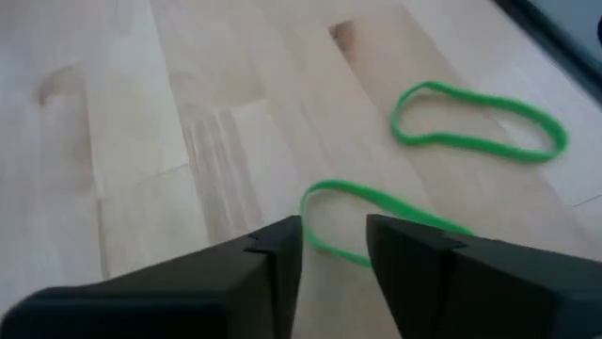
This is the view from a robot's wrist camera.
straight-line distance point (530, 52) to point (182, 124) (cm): 18
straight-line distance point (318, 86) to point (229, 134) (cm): 5
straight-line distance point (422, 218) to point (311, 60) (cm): 10
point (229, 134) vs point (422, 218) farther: point (229, 134)
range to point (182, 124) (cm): 15
